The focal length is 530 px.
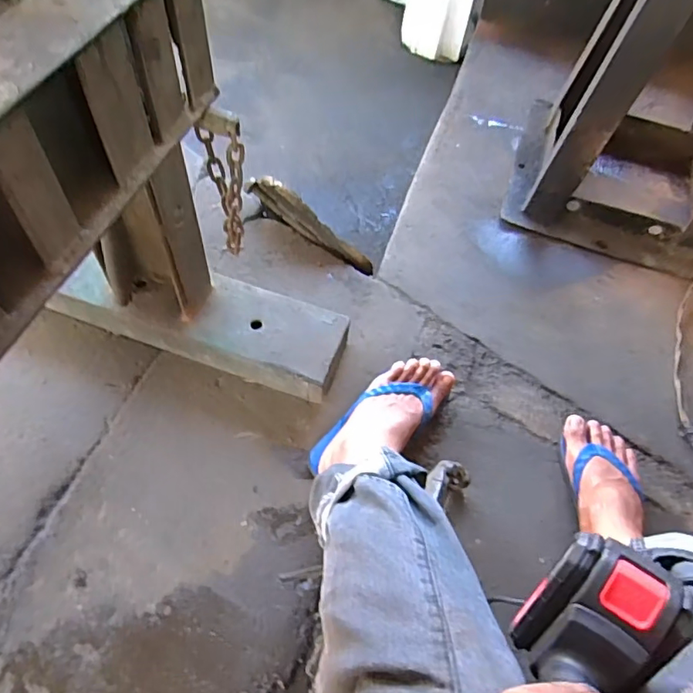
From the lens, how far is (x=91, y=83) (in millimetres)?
367

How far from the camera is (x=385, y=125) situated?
2682 millimetres

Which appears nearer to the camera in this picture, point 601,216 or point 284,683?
point 284,683

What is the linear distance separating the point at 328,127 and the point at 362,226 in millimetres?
733

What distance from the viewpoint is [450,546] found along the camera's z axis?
0.487m

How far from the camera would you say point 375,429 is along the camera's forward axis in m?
0.709

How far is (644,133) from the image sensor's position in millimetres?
1266

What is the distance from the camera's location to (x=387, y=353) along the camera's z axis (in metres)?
0.863

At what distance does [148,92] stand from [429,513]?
450 millimetres

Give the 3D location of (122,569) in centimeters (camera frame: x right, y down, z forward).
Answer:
(-28.5, 28.5, 66.2)

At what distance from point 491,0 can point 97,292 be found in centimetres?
137.2

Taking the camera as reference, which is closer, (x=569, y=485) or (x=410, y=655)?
(x=410, y=655)

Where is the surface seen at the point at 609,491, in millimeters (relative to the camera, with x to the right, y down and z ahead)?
(341, 188, 685)

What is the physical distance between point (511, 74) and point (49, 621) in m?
1.483

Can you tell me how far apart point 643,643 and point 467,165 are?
3.397ft

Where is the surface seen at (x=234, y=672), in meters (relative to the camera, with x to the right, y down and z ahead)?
(-0.132, 0.386, 0.613)

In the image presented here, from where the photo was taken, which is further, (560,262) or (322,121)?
(322,121)

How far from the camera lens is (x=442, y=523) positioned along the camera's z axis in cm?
50.7

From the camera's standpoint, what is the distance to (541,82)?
136.2cm

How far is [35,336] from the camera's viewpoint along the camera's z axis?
0.845m

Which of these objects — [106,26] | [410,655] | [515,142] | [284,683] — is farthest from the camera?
[515,142]

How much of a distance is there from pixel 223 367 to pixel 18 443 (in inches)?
11.99

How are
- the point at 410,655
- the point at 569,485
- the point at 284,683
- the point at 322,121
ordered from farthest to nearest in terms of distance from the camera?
the point at 322,121 → the point at 569,485 → the point at 284,683 → the point at 410,655
